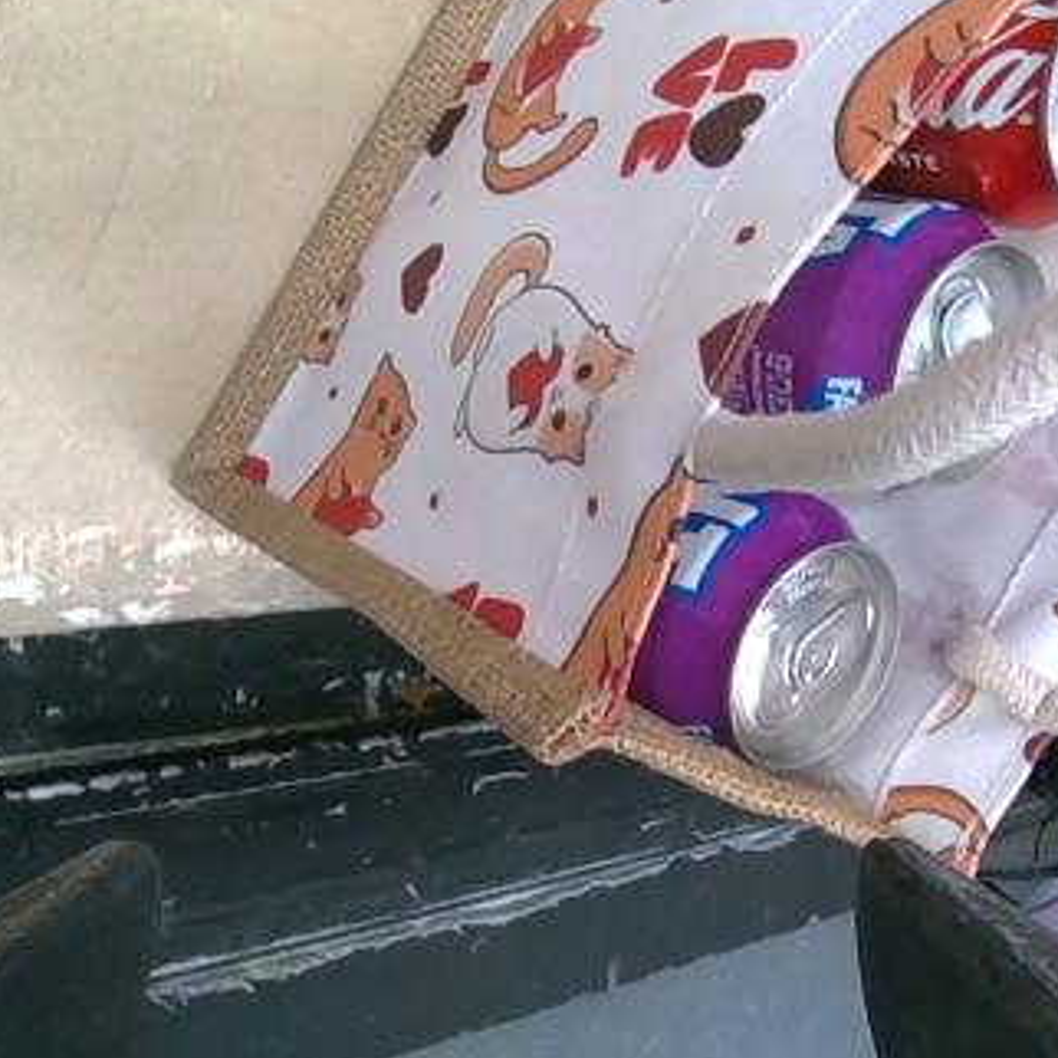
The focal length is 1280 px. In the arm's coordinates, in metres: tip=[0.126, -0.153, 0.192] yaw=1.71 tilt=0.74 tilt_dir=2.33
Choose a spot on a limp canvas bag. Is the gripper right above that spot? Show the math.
Limp canvas bag: pixel (685, 44)
Going straight down, the gripper lands at: (32, 486)
Error right in the image ≈ 0.102 m
Error up in the image ≈ 0.089 m
Image right, in the arm's axes = (cos(yaw), sin(yaw)) = (cos(1.71), sin(1.71)) = (-0.139, 0.990)
Image up, in the arm's axes = (-sin(yaw), cos(yaw)) = (-0.990, -0.139)
Move = error right × image right + error up × image up = 0.102 × (-0.139, 0.990) + 0.089 × (-0.990, -0.139) = (-0.102, 0.089) m
Target = tip + move = (0.126, -0.153) + (-0.102, 0.089) = (0.024, -0.064) m
Distance to move = √((-0.102)² + 0.089²) = 0.135 m
Lined up (within 0.02 m)? 0.135 ≥ 0.02, so no
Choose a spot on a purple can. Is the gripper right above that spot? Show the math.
Purple can: pixel (767, 655)
Going straight down, the gripper lands at: (32, 486)
Error right in the image ≈ 0.115 m
Error up in the image ≈ -0.029 m
Image right, in the arm's axes = (cos(yaw), sin(yaw)) = (cos(1.71), sin(1.71)) = (-0.139, 0.990)
Image up, in the arm's axes = (-sin(yaw), cos(yaw)) = (-0.990, -0.139)
Move = error right × image right + error up × image up = 0.115 × (-0.139, 0.990) + (-0.029) × (-0.990, -0.139) = (0.013, 0.118) m
Target = tip + move = (0.126, -0.153) + (0.013, 0.118) = (0.139, -0.035) m
Distance to move = √(0.013² + 0.118²) = 0.119 m
Lined up (within 0.02 m)? 0.119 ≥ 0.02, so no
